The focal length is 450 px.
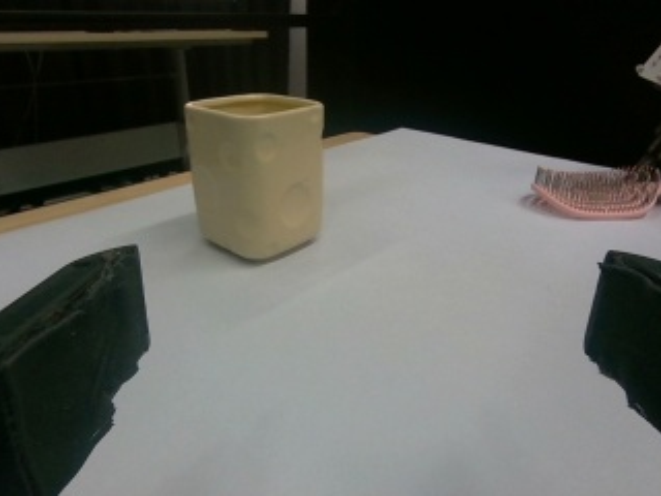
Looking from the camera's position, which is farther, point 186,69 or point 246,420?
point 186,69

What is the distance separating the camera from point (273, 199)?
0.317m

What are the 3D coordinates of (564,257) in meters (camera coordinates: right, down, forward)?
(0.189, 0.007, 0.362)

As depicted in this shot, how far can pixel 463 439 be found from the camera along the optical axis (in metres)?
0.202

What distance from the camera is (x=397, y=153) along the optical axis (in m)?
0.625

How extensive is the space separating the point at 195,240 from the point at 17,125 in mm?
1688

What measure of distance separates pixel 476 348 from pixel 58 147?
1.700m

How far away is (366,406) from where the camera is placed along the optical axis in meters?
0.217

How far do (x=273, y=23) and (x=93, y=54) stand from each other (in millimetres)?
818

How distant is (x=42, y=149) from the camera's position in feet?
4.955

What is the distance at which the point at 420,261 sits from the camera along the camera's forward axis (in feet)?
1.146

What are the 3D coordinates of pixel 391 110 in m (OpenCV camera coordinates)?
(0.190, -0.429, 1.402)

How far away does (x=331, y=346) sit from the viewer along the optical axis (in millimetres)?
257

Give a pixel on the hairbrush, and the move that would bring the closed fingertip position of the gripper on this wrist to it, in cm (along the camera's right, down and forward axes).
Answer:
(600, 191), offset (26.4, -6.5, 34.0)

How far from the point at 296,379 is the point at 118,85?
1921 millimetres

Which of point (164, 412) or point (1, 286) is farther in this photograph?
point (1, 286)

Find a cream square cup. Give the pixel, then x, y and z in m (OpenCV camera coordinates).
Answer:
[257,176], at (-0.050, -0.048, 0.303)

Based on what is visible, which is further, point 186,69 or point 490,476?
point 186,69

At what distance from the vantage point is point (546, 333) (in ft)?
0.892
